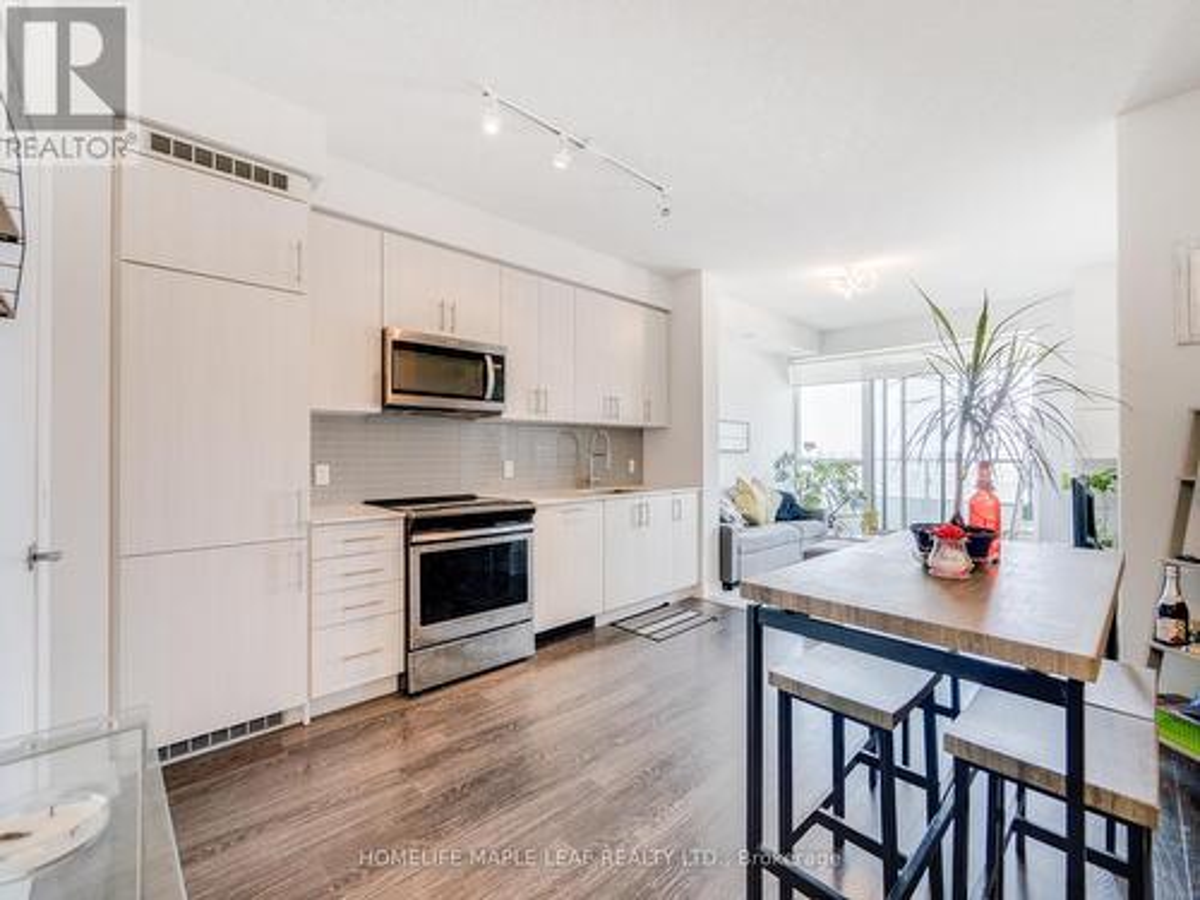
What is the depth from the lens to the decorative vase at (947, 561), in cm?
143.9
